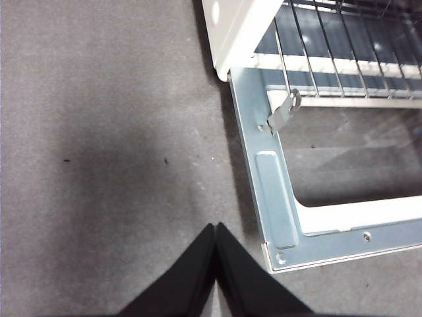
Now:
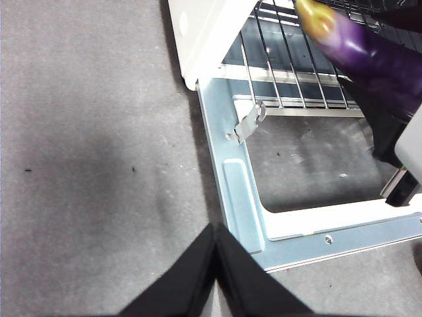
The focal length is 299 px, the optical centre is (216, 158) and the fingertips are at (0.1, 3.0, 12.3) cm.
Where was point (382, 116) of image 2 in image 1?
out of view
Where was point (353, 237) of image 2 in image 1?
[393, 235]
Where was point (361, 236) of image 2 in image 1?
[401, 234]
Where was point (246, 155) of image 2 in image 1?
[279, 147]
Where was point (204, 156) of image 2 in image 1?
[236, 148]
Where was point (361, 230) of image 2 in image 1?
[402, 227]
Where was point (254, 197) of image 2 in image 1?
[288, 190]
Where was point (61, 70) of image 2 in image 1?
[97, 64]
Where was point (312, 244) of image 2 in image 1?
[348, 240]
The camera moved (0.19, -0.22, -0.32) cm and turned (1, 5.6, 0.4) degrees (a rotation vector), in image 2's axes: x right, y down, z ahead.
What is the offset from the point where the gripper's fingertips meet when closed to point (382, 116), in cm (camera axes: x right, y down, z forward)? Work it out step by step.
In image 1: out of view, so can't triangulate
Depth ~ 22.5 cm
Right of the camera = (x - centre x) * depth / focal length = (382 - 216) * 22.5 / 299 = 12.5 cm
Down from the camera = (y - centre y) * depth / focal length = (116 - 158) * 22.5 / 299 = -3.2 cm
Offset = (right, down, depth) - fingertips = (12.5, -3.2, 22.5) - (0.1, 3.0, 12.3) = (12.4, -6.2, 10.2) cm
If I closed now, would that point be between the fingertips? no
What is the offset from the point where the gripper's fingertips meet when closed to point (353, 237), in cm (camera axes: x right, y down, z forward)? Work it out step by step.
In image 1: (393, 235)
Lens distortion: small
With the camera's turn undone = (393, 235) rotated by (-1, -5.6, -0.4) degrees = (357, 235)
Parallax in x = 357 - 353 = 4 px, too small to triangulate
Depth ~ 25.0 cm
Right of the camera = (x - centre x) * depth / focal length = (353 - 216) * 25.0 / 299 = 11.5 cm
Down from the camera = (y - centre y) * depth / focal length = (237 - 158) * 25.0 / 299 = 6.6 cm
Offset = (right, down, depth) - fingertips = (11.5, 6.6, 25.0) - (0.1, 3.0, 12.3) = (11.4, 3.6, 12.7) cm
If I closed now, would that point be between the fingertips? no
